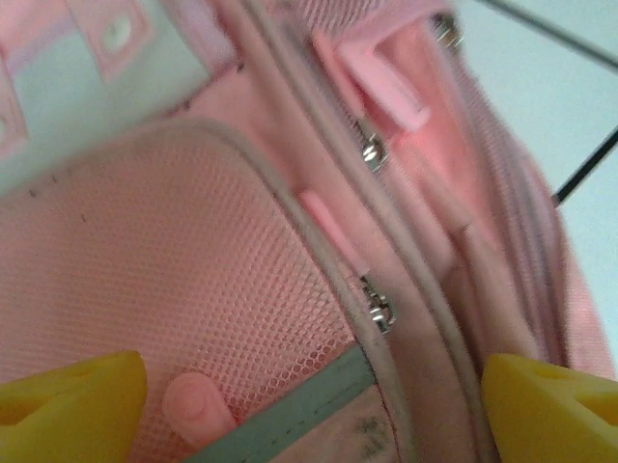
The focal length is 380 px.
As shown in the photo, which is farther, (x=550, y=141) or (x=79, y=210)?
(x=550, y=141)

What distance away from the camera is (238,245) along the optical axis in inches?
3.92

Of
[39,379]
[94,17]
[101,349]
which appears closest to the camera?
[39,379]

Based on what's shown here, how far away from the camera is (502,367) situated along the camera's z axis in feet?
0.280

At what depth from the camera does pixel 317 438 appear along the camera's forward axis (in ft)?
0.286

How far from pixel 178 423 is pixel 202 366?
0.048 ft

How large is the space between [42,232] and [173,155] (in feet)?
0.153

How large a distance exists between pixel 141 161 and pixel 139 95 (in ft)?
0.095

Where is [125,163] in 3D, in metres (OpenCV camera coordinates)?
(-0.055, -0.021, 0.114)

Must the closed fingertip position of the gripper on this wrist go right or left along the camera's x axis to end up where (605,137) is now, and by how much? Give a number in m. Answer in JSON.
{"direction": "right", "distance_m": 0.111}

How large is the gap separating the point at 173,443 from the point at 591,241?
15.0 centimetres

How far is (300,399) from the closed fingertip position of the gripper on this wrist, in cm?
0.8

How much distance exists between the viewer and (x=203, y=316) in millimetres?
97

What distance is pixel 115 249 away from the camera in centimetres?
10.7

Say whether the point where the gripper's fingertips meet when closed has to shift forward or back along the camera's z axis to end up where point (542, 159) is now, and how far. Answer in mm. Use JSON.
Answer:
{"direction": "forward", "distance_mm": 53}

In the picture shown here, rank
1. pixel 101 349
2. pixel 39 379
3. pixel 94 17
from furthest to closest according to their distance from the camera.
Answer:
pixel 94 17
pixel 101 349
pixel 39 379

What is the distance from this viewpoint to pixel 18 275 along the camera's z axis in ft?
0.368

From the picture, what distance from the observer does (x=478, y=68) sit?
16.1 centimetres

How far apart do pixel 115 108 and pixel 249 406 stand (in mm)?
105

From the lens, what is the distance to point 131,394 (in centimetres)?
8.7

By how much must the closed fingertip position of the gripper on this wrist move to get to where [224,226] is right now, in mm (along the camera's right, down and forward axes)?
(-23, -36, 8)

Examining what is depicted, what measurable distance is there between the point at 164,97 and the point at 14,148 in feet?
0.195

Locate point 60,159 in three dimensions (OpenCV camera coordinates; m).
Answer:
(-0.084, -0.025, 0.129)

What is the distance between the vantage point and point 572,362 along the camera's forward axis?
0.340 feet

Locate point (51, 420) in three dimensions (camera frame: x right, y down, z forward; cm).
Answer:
(-4.2, 3.0, 6.1)

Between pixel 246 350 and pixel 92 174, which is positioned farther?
pixel 92 174

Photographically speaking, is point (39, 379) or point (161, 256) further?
point (161, 256)
